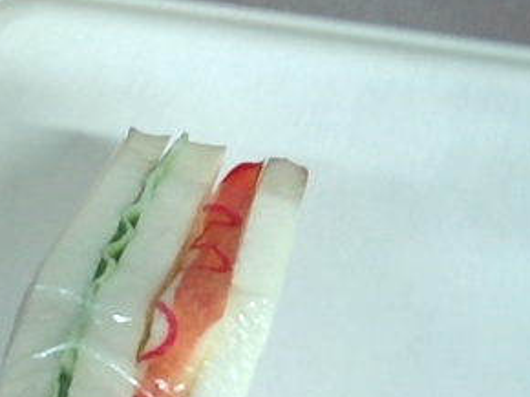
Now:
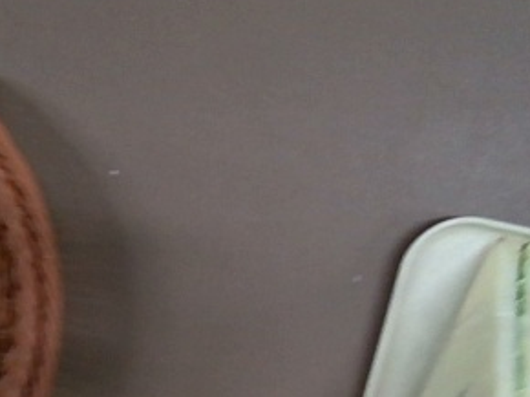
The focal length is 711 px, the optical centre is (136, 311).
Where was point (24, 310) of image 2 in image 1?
out of view
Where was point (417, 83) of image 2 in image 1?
out of view
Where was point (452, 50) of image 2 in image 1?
out of view
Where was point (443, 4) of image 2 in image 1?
out of view
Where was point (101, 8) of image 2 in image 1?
out of view
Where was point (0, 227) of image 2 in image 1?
out of view
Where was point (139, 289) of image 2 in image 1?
out of view
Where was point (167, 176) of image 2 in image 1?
out of view
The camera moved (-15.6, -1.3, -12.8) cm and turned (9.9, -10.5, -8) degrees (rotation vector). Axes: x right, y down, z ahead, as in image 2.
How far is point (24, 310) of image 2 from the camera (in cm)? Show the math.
Same point in image 1: out of view, so can't triangulate
Depth by eye ≈ 38.5 cm
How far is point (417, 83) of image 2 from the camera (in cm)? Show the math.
Same point in image 1: out of view, so can't triangulate
Depth by eye ≈ 37.4 cm
